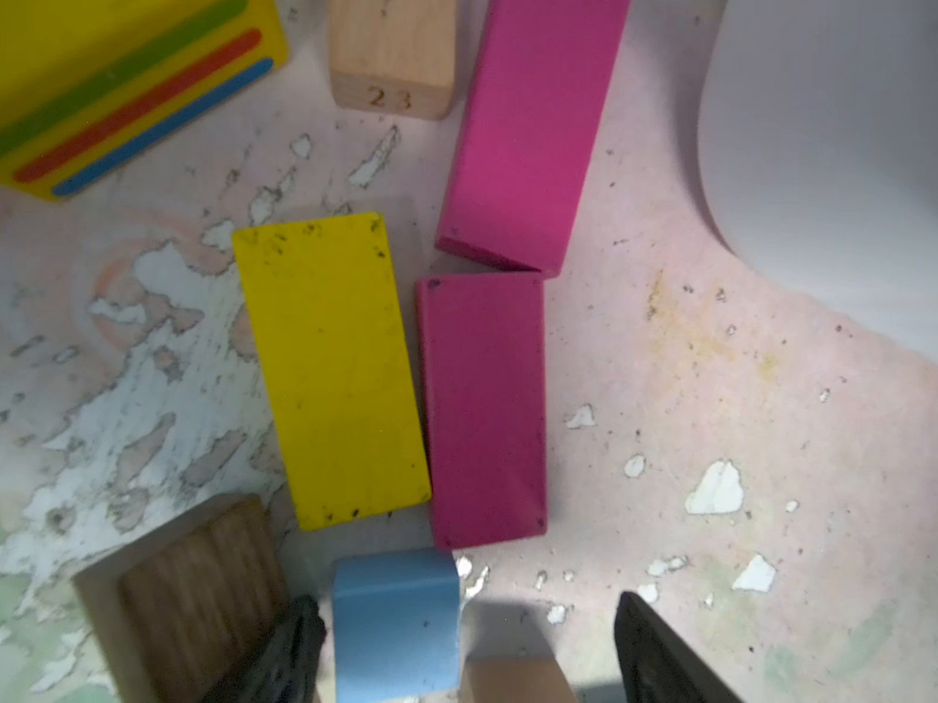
If the end effector should aim straight at the brown wooden block near (185, 596), what in-plane move is needed (centimetres)? Number only. Use signs: + is right and down. Answer: [-5.3, -2.0]
If the end effector should aim straight at the blue cube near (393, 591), what in-plane move is needed (centimetres)? Number only. Positive means right and down. Answer: [-1.7, -0.5]
How much distance separates the camera from the blue cube (centimetres)? Number only. Answer: 9.1
